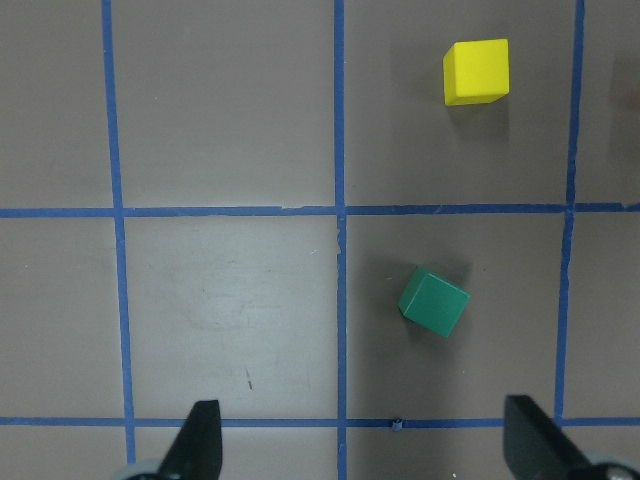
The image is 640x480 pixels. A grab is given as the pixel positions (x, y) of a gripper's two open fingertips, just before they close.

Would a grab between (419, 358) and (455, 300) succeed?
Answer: No

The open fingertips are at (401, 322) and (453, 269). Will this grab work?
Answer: Yes

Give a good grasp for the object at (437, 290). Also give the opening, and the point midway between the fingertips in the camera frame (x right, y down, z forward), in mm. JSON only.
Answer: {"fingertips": [[394, 314], [466, 283]], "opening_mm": 81, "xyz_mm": [112, 59, 483]}

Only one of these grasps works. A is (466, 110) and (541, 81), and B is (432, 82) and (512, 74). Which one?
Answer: B

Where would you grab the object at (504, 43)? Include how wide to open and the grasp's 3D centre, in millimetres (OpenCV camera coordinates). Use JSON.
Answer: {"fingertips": [[437, 49], [508, 100]], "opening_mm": 86, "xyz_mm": [147, -164, 455]}

